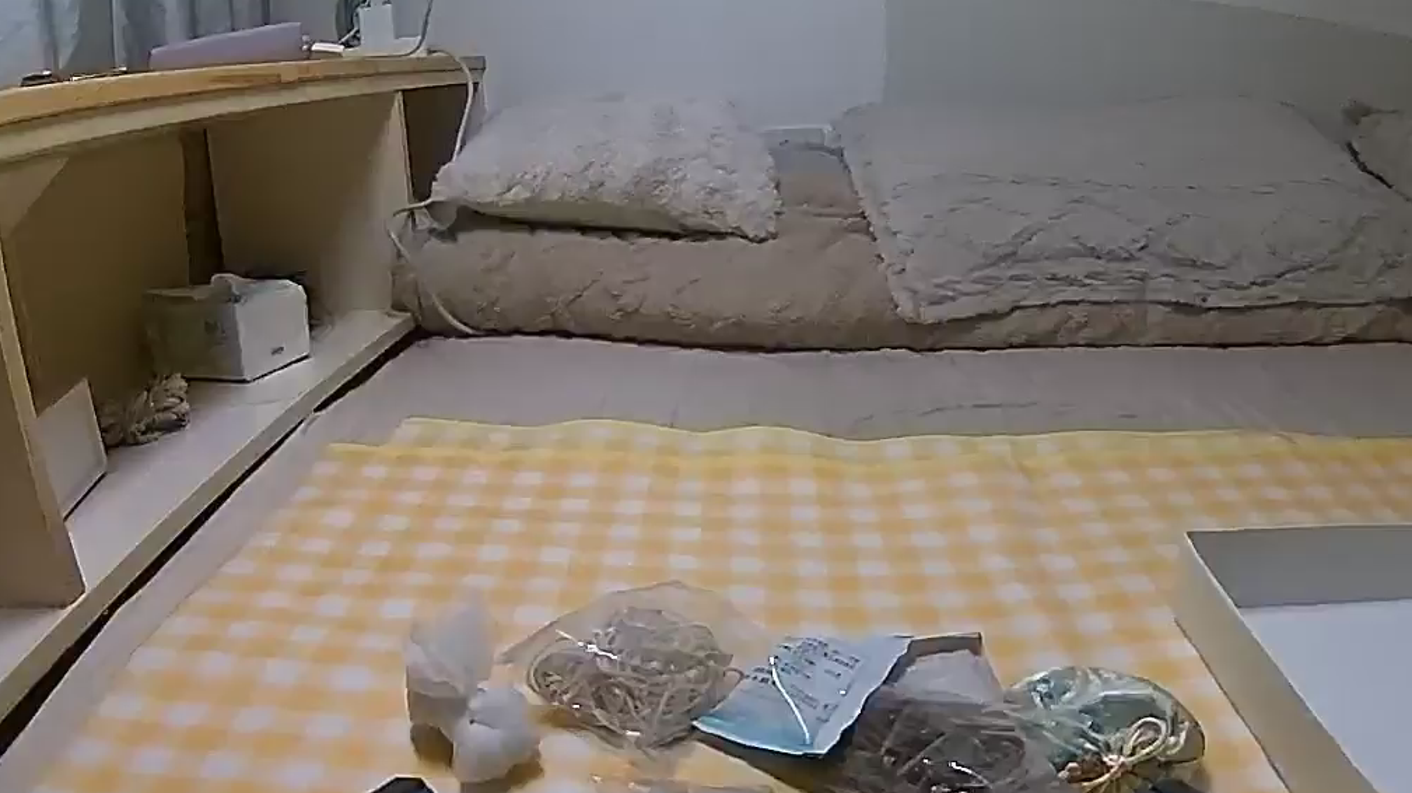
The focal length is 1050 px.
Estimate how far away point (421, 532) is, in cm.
64.5
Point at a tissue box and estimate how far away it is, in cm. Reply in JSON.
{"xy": [230, 325], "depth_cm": 83.9}
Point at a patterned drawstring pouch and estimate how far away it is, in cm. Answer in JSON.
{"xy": [1113, 726], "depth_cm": 41.5}
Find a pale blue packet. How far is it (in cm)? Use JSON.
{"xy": [813, 686], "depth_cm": 47.0}
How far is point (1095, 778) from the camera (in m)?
0.40
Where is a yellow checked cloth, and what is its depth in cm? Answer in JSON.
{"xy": [650, 504], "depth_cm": 70.5}
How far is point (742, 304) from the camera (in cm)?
105.6
